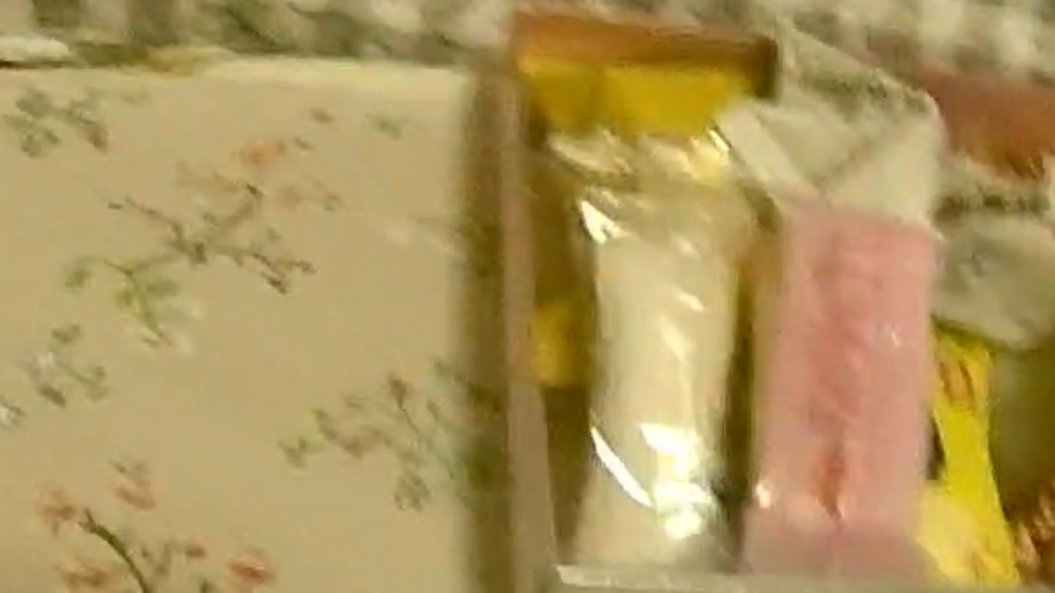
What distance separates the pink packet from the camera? 28.3 centimetres
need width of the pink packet 3.8 centimetres
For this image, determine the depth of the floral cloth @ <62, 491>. 27.4 centimetres
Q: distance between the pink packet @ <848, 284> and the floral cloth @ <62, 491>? 17.9 centimetres
